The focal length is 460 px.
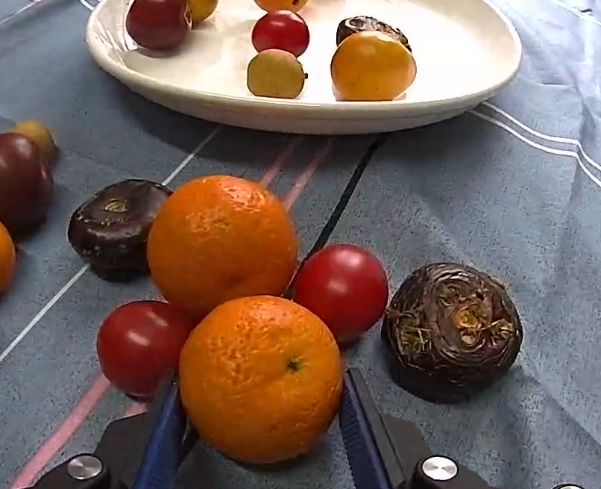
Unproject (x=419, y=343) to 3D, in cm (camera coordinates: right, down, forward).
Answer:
(3.4, 2.8, 12.6)

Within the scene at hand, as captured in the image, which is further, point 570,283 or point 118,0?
point 118,0

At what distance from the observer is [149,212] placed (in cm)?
15.2

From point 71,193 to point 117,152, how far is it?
0.031 m

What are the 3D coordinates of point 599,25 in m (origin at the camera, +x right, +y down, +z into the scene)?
(0.325, -0.236, 0.374)

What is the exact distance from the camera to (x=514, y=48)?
0.220 metres

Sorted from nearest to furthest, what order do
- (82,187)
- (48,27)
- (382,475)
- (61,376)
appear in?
1. (382,475)
2. (61,376)
3. (82,187)
4. (48,27)

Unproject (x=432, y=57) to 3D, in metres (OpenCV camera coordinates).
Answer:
(0.081, -0.113, 0.255)

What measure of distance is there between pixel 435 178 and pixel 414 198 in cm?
2.0

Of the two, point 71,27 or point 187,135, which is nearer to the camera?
point 187,135

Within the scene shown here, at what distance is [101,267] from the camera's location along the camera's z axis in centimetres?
14.9

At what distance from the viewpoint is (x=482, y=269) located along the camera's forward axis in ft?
0.545

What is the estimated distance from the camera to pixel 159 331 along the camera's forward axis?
12.1 cm

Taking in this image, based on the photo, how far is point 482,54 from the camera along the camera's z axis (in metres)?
0.243

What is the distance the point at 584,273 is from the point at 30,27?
383 millimetres

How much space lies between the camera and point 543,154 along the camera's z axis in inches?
8.41

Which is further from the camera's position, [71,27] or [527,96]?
[71,27]

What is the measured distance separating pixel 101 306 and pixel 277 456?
0.276 feet

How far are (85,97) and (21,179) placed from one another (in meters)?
0.101

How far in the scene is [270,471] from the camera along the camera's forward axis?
0.118 metres

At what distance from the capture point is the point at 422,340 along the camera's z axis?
126mm

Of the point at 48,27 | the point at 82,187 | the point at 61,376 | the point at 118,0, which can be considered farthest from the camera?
the point at 48,27

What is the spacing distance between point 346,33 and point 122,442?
215mm
